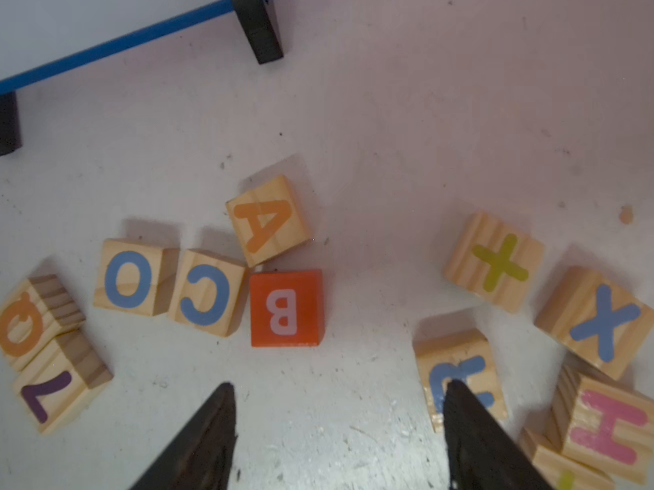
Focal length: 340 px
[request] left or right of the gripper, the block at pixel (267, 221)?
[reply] left
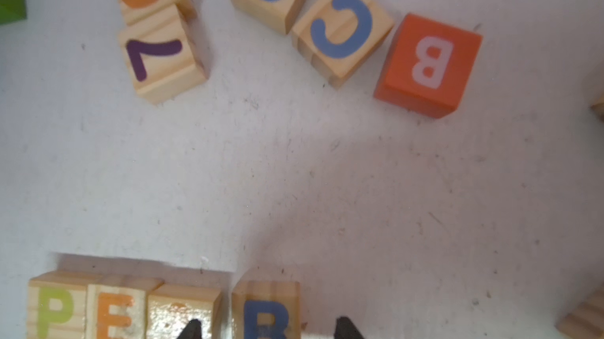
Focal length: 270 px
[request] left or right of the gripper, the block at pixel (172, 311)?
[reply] left
